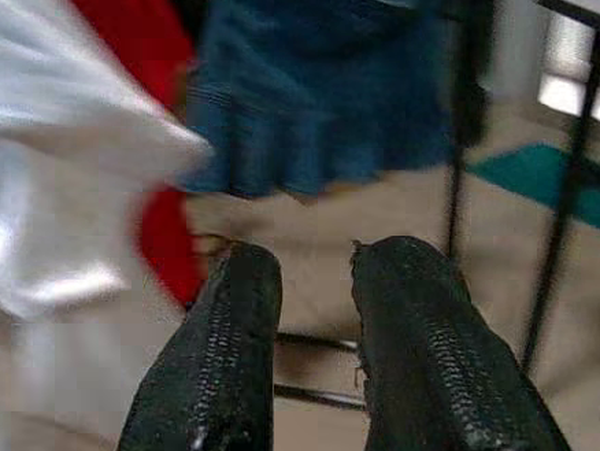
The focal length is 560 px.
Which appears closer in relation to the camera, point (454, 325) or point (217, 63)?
point (454, 325)

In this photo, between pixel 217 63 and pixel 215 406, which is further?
pixel 217 63

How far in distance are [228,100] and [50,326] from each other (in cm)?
47.5

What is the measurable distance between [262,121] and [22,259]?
0.500m

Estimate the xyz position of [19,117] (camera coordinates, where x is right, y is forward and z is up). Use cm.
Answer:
(-12.2, 23.2, 4.7)

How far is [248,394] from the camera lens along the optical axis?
0.063 m

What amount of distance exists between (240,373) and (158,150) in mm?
212

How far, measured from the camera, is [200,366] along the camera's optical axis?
0.208 ft

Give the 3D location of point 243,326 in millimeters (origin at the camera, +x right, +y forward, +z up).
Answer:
(-7, 70, -13)

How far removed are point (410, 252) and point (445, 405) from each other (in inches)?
1.03

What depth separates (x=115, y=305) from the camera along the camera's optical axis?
0.897ft

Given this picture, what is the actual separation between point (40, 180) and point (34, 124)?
2.5 centimetres

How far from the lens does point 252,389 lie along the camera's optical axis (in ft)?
0.211

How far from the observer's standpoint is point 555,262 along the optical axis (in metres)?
0.762

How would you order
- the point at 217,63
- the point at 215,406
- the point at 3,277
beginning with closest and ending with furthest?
1. the point at 215,406
2. the point at 3,277
3. the point at 217,63

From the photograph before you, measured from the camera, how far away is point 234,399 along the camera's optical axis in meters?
0.061

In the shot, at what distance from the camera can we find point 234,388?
0.204ft

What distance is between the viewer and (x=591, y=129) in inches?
27.01

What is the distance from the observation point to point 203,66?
654 millimetres

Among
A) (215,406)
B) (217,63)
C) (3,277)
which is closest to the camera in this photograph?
(215,406)

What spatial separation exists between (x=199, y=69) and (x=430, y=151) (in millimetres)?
367

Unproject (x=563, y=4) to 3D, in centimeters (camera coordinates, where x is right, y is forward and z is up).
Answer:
(28.0, 59.1, 23.5)

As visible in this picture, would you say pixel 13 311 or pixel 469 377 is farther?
pixel 13 311
